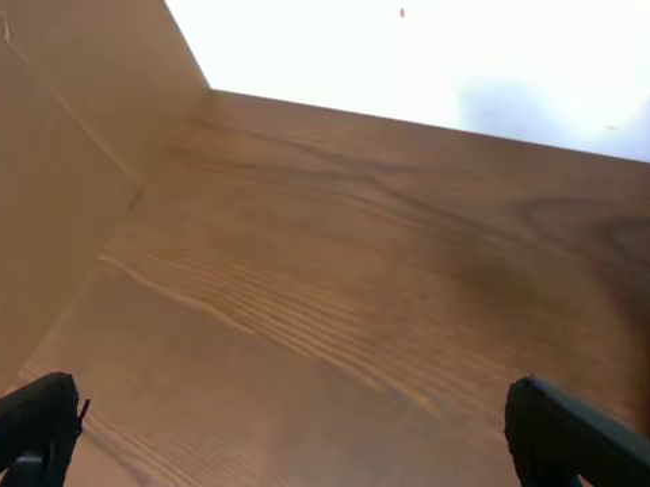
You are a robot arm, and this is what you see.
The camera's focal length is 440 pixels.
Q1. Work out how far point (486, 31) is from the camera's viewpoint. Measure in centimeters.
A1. 47.3 centimeters

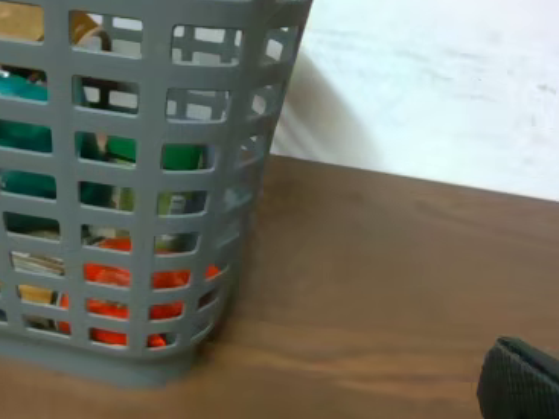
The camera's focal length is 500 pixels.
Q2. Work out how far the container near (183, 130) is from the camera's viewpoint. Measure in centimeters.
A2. 18.8 centimeters

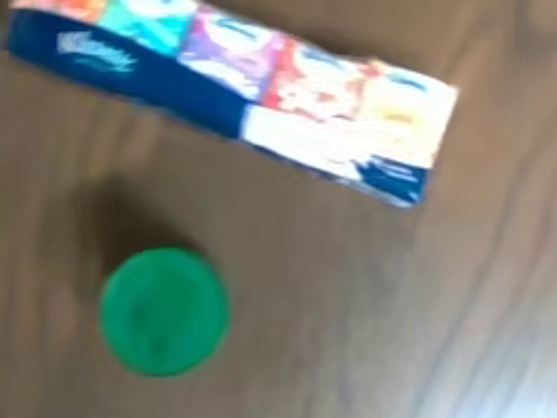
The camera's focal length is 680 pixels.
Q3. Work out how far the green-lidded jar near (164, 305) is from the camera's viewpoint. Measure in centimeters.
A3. 35.7 centimeters

